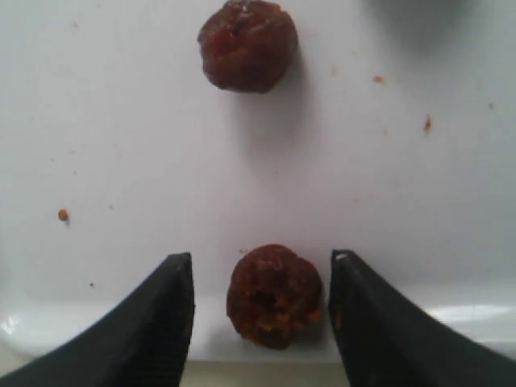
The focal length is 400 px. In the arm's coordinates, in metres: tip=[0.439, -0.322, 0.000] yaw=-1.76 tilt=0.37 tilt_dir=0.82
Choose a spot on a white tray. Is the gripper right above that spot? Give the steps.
White tray: at (164, 163)
Where the gripper would land: (261, 281)
Error right in the picture ≈ -0.042 m
Error up in the picture ≈ 0.032 m
Picture right, in the arm's axes = (cos(yaw), sin(yaw)) = (cos(-1.76), sin(-1.76)) = (-0.188, -0.982)
Picture up, in the arm's axes = (-sin(yaw), cos(yaw)) = (0.982, -0.188)
Move = error right × picture right + error up × picture up = -0.042 × (-0.188, -0.982) + 0.032 × (0.982, -0.188) = (0.039, 0.035) m
Goal = tip + move = (0.439, -0.322) + (0.039, 0.035) = (0.478, -0.287) m
Length of the move = √(0.039² + 0.035²) = 0.052 m
Lined up (within 0.02 m)? 0.052 ≥ 0.02, so no
